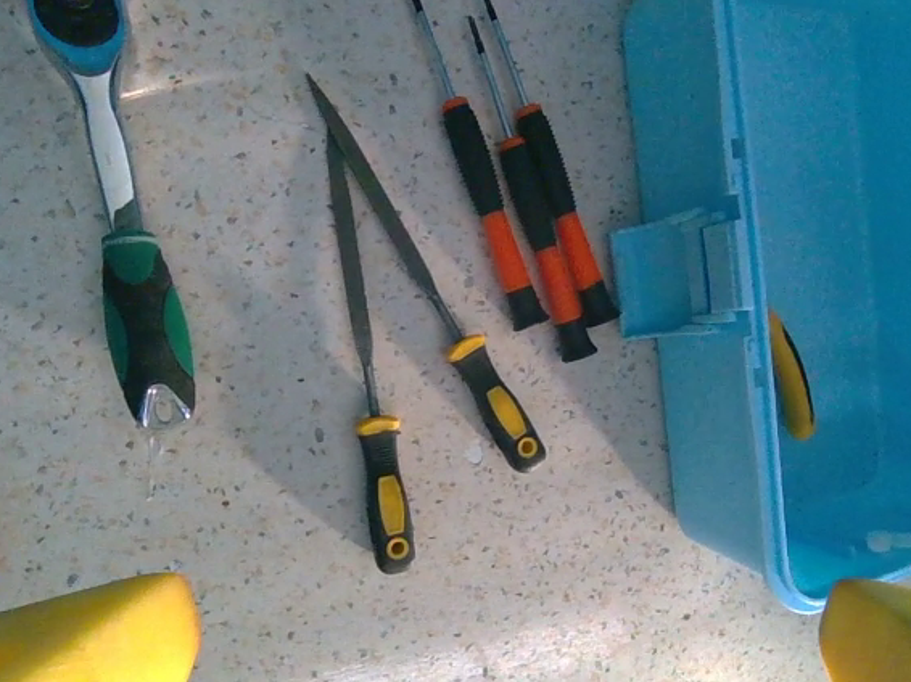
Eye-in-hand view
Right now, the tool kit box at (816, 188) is 30.7 cm from the gripper tips.
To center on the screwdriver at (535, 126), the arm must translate right.
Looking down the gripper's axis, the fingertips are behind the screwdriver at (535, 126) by 20.7 cm.
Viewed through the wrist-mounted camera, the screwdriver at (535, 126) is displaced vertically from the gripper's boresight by 5.0 cm up.
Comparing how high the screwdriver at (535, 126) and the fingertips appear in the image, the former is higher.
